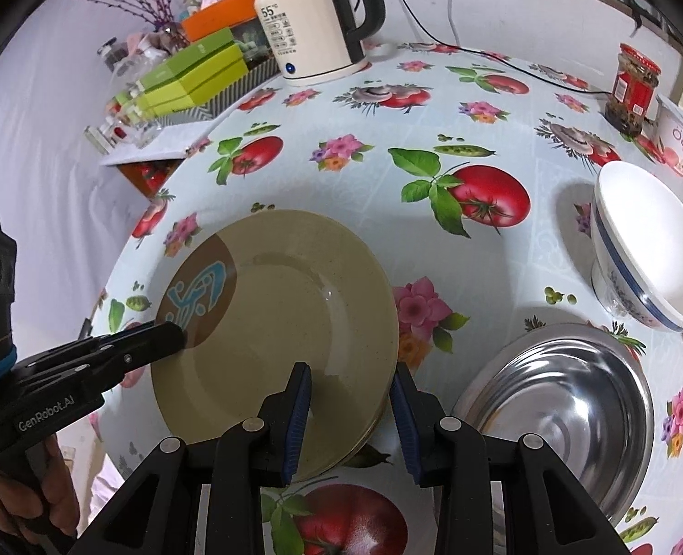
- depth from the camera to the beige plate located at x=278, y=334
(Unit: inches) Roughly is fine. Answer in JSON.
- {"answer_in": 6}
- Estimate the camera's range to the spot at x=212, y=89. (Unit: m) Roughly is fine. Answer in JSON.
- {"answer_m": 0.40}
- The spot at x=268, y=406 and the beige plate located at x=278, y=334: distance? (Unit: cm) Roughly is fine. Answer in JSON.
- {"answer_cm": 6}
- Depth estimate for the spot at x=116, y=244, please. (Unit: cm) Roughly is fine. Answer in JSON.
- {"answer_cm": 86}
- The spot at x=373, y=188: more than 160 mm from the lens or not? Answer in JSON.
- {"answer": true}
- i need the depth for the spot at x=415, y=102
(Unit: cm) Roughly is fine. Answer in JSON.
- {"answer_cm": 27}
